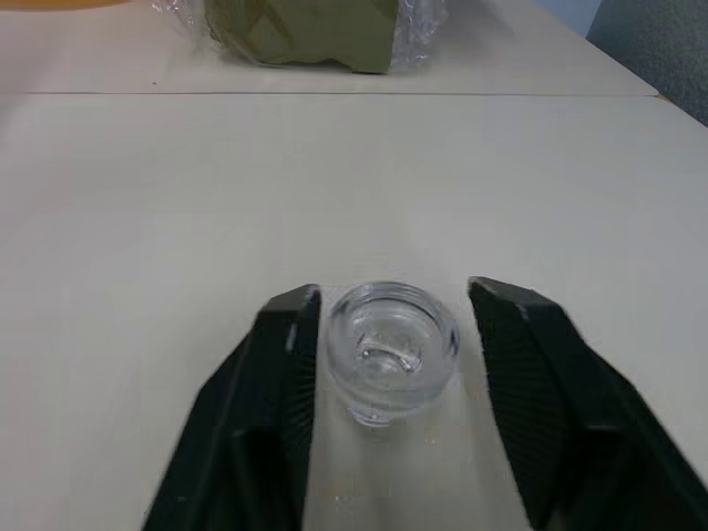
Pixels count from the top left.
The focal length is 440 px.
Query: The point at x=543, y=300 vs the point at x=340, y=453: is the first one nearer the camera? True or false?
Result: True.
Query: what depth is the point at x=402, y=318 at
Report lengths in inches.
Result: Maybe 4.4 in.
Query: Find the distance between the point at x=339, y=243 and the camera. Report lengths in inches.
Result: Somewhere near 6.2 in.
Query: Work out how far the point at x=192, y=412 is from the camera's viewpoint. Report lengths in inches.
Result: 2.5 in or so.
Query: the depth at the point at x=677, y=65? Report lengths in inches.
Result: The depth is 14.0 in.
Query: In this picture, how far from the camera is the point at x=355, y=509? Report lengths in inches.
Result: It's 3.7 in away.
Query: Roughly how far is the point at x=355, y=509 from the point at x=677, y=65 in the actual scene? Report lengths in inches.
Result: ~17.0 in
